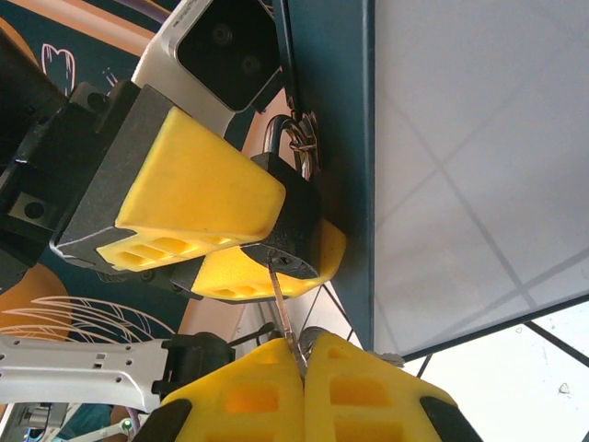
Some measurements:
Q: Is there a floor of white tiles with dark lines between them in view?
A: Yes, white tiles with dark lines between them can be seen.
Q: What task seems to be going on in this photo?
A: Robot grippers seem to be using a key on a padlock, with one holding the lock and the other holding the key.
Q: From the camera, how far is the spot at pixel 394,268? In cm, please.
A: 10.8
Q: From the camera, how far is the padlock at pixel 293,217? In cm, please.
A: 9.8
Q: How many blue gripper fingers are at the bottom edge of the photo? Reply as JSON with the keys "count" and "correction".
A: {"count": 0, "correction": "The two gripper fingers at the bottom edge are yellow, not blue."}
